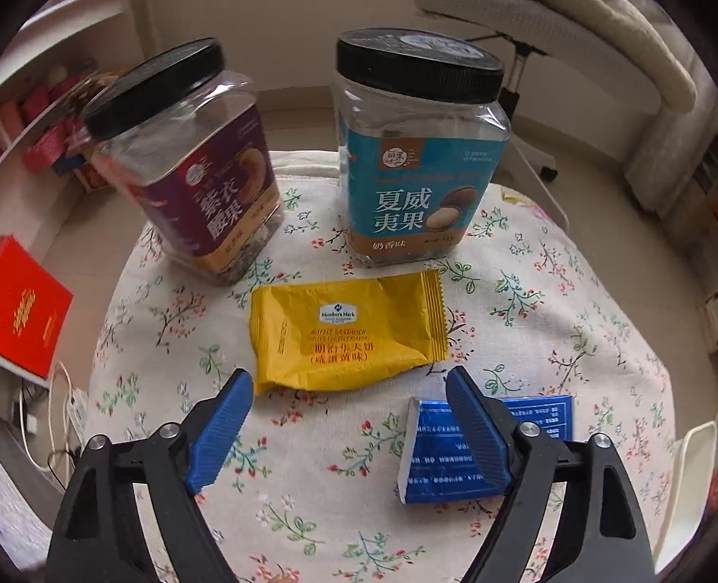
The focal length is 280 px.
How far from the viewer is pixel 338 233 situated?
0.771ft

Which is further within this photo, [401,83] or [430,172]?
[430,172]

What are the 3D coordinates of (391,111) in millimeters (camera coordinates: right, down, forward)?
(16, -83, 112)

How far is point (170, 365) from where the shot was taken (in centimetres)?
17.2

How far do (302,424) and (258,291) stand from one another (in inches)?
3.76

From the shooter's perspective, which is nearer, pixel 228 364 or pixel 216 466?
pixel 216 466

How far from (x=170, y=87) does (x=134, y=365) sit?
200 mm

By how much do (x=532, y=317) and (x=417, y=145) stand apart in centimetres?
15.9

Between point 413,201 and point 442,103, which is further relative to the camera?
point 413,201

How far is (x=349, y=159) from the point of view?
0.141m

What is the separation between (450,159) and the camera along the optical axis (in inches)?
5.22

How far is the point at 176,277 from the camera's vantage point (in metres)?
0.209

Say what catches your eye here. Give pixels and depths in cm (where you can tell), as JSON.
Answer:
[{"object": "yellow snack wrapper", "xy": [346, 332], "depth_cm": 17.5}, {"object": "blue box", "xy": [448, 449], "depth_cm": 12.2}, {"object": "red box", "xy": [19, 311]}, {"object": "floral tablecloth", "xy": [309, 477], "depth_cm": 14.5}]

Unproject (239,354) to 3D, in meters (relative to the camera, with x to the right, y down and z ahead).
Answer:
(-0.081, 0.043, 0.179)

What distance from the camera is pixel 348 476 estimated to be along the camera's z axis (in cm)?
14.6

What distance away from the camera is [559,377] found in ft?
0.582

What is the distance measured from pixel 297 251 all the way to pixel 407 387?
5.20 inches

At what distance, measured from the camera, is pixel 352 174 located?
0.479 ft
